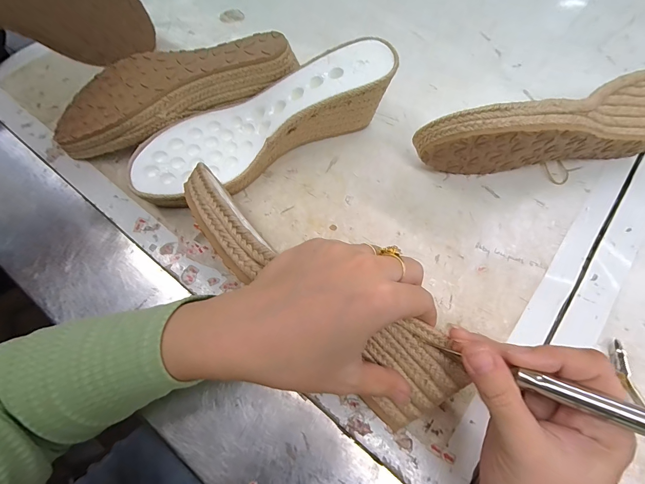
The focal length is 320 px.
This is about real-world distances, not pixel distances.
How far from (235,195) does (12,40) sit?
390 millimetres

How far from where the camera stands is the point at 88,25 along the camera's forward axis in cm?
31.1

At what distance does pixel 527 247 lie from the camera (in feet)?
0.975

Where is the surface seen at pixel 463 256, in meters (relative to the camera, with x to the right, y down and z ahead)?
(0.127, 0.013, 0.292)

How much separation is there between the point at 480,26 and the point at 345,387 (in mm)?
462

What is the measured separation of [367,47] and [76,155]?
0.986 feet

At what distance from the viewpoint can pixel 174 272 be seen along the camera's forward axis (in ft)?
0.929

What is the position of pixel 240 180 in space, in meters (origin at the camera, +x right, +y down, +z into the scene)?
(-0.076, -0.057, 0.300)

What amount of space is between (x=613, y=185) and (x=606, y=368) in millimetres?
249

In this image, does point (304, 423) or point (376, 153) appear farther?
point (376, 153)

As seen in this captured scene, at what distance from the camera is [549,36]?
40.4cm

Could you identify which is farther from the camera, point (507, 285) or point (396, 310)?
point (507, 285)

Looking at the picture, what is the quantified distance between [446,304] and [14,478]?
0.306 metres

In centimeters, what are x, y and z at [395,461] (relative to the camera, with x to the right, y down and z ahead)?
(5.2, 15.8, 23.4)

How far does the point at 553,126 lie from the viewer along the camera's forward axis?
246 mm

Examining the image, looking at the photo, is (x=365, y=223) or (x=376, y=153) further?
(x=376, y=153)

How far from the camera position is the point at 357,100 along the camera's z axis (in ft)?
0.961

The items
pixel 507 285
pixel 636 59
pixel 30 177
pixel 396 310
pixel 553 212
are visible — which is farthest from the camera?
pixel 636 59

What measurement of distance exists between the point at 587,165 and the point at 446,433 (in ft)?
0.987

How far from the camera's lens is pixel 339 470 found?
24.1cm

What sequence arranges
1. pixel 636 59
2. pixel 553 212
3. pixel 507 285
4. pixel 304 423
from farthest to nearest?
pixel 636 59
pixel 553 212
pixel 507 285
pixel 304 423

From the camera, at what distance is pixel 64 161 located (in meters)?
0.332

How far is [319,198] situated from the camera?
31.3 centimetres
